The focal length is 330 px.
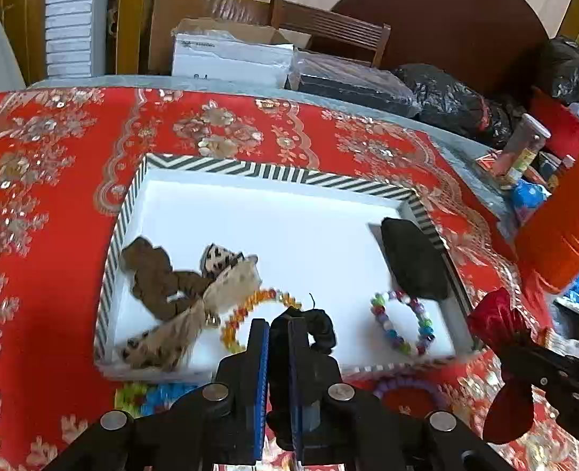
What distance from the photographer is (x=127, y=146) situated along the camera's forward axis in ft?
1.231

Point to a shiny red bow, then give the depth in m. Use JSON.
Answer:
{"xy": [496, 312], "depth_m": 0.186}

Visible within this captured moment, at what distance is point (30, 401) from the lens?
0.158 m

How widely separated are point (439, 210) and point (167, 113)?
1.437ft

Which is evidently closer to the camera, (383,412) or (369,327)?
(383,412)

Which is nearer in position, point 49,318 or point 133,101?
point 49,318

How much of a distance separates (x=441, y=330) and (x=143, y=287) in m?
0.284

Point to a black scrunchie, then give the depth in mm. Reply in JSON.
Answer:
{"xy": [317, 326], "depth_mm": 119}

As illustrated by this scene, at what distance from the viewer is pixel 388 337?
0.278 m

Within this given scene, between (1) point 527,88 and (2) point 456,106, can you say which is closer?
(2) point 456,106

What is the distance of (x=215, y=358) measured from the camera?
0.228 metres

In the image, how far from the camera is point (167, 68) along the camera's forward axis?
87.8 centimetres

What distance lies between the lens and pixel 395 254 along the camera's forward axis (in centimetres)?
33.8

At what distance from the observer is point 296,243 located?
331 mm

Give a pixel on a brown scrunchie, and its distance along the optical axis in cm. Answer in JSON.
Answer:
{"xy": [154, 275], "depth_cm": 23.4}

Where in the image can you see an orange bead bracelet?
[248,306]

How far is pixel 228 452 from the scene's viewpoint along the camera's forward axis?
0.066 meters

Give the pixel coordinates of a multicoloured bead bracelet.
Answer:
(402, 320)

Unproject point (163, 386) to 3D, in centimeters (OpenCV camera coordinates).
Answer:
(-8.3, 10.0, 19.1)

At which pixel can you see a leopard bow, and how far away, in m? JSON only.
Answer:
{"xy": [194, 312], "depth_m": 0.225}

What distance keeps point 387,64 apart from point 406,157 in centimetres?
73.0

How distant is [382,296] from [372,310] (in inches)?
0.69

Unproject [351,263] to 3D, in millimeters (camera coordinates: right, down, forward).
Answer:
(63, 28, 333)
